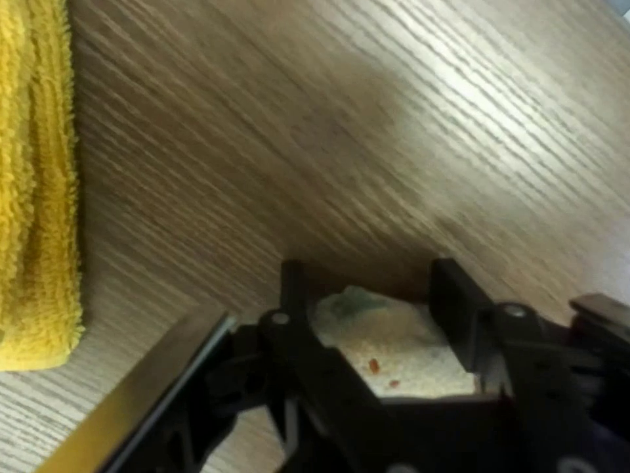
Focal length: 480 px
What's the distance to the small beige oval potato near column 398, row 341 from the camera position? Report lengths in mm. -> 159 mm
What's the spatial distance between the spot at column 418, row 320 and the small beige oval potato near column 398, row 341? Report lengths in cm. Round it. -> 1 cm
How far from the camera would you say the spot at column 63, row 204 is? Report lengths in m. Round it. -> 0.14 m
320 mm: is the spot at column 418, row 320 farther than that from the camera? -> no
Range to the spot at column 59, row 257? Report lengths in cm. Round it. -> 15 cm
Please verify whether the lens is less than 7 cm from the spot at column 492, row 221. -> no
